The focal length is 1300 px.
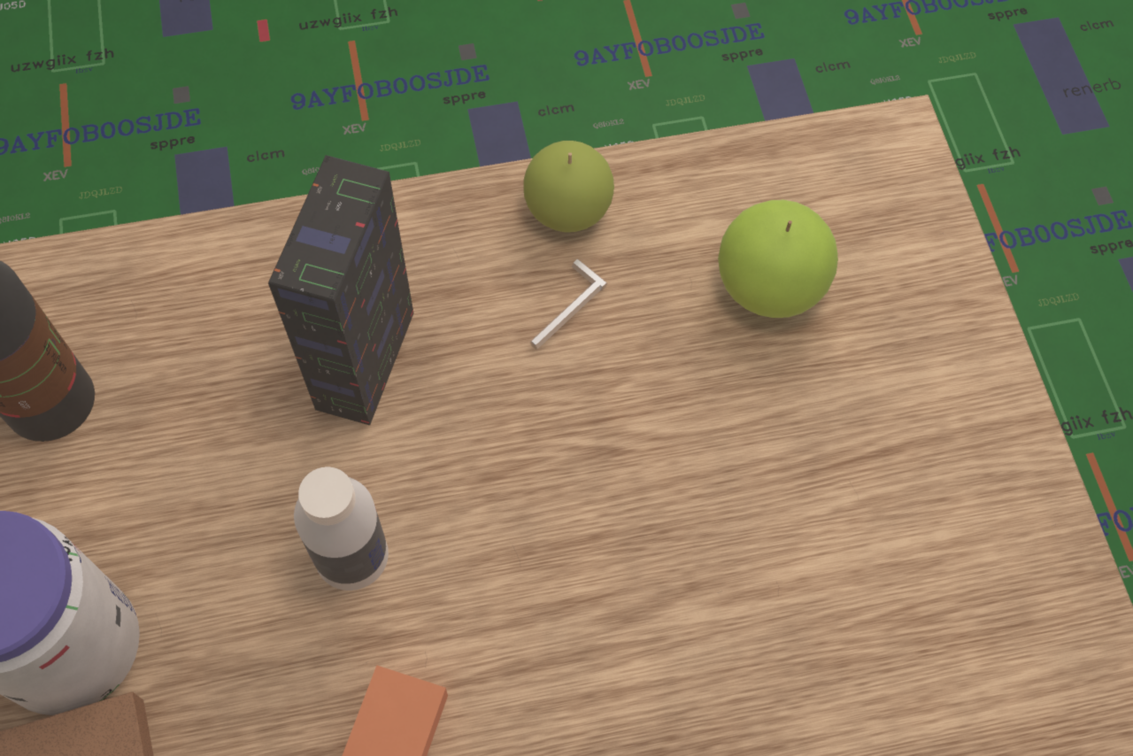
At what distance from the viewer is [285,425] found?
2.841 feet

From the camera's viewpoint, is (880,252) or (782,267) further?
(880,252)

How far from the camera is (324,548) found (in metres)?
0.745

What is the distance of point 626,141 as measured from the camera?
5.697 feet

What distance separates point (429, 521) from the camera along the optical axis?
0.840 metres

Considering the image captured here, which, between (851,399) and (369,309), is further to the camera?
(851,399)

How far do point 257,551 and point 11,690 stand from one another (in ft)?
0.556

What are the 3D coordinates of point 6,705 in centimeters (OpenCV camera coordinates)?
(-33.7, 19.7, 78.4)

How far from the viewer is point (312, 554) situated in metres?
0.766

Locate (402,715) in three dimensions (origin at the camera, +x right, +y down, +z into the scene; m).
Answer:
(-0.096, 0.198, 0.764)

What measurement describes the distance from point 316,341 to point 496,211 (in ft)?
0.731

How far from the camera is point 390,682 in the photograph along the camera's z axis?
30.39 inches

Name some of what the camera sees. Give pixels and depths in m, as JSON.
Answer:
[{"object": "bottle", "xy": [341, 529], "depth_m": 0.737}, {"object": "box", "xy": [344, 289], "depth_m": 0.723}]

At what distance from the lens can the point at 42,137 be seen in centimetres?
171.6

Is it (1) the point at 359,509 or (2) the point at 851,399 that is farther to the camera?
(2) the point at 851,399

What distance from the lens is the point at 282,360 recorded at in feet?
2.907

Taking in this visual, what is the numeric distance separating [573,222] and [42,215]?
1025 millimetres

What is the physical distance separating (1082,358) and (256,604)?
1167 millimetres
